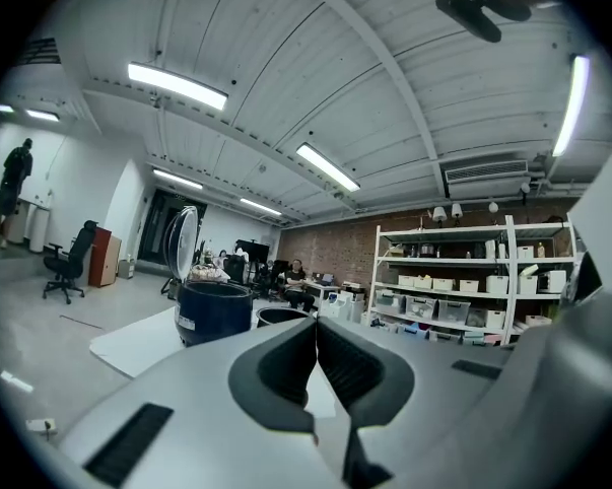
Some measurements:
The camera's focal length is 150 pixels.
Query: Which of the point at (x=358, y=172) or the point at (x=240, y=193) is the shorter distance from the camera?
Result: Of the point at (x=358, y=172) and the point at (x=240, y=193), the one in front from the camera's view is the point at (x=358, y=172).
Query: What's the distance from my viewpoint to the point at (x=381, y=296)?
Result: The point at (x=381, y=296) appears at a camera distance of 2.16 metres.
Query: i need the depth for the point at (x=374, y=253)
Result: The scene depth at the point at (x=374, y=253) is 3.19 metres.
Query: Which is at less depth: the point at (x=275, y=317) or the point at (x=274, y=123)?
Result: Of the point at (x=274, y=123) and the point at (x=275, y=317), the one nearer the lens is the point at (x=275, y=317).
